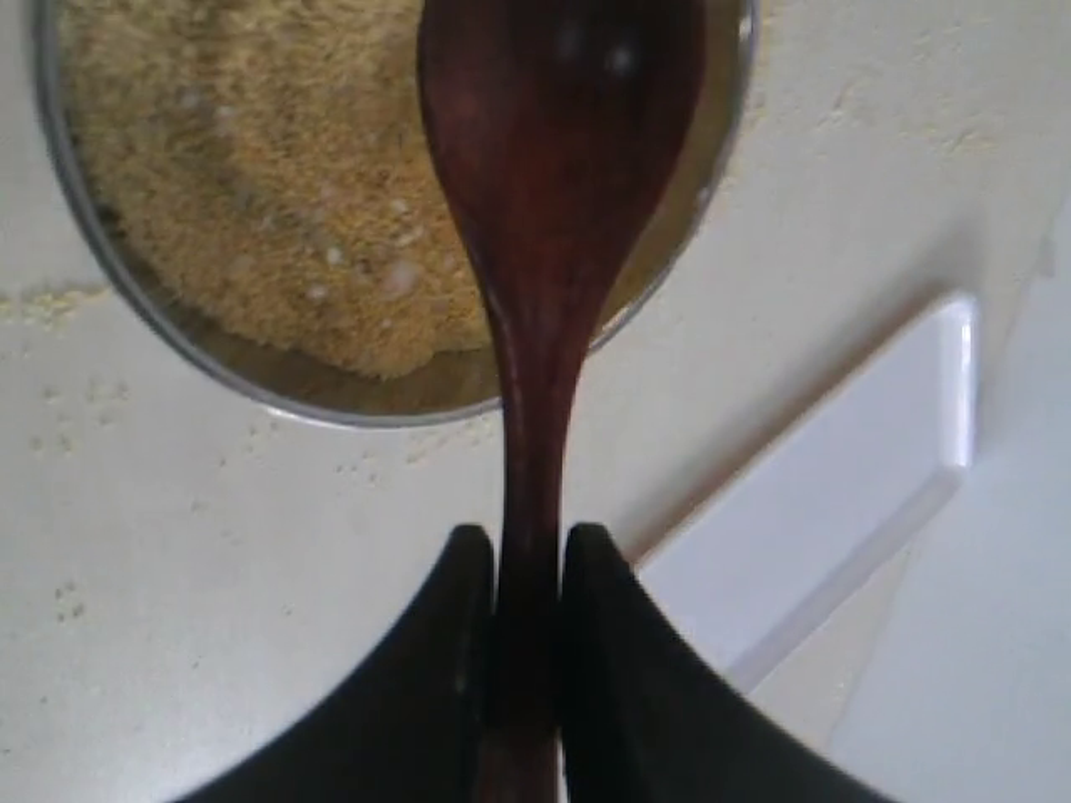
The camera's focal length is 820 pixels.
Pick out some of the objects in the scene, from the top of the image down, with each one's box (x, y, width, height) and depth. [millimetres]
1. round metal bowl: [33, 0, 723, 427], 185 mm
2. brown granular food: [60, 0, 429, 378], 152 mm
3. white rectangular tray: [639, 293, 338, 398], 444 mm

